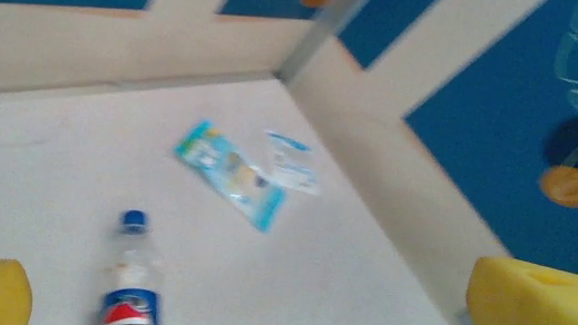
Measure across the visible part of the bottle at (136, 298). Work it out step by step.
True size ≈ 5.4 cm
Endpoints: (103, 298), (159, 298)
Apparent size = 159 - 103 = 56 px
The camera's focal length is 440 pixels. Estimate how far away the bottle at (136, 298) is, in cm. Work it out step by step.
Distance = focal length * true size / apparent size = 440 * 5.4 / 56 = 42.4 cm
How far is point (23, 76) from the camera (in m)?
0.567
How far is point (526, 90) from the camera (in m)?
0.645
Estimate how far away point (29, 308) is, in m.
0.097
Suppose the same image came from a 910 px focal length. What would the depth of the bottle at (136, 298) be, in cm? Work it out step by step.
Distance = focal length * true size / apparent size = 910 * 5.4 / 56 = 87.8 cm
